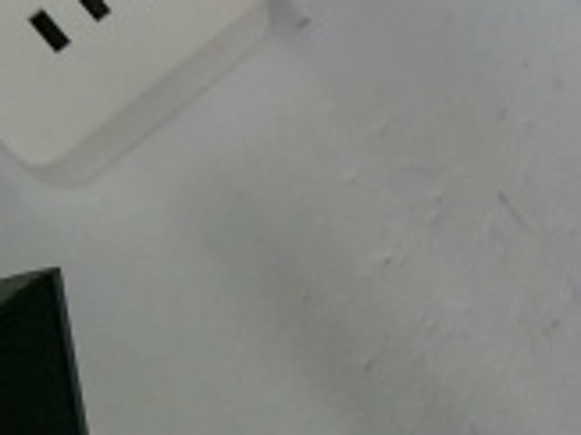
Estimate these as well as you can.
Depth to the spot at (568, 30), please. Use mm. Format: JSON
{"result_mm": 253}
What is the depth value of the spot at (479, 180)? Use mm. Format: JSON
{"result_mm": 246}
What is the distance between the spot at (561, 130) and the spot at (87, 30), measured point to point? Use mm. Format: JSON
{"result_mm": 146}
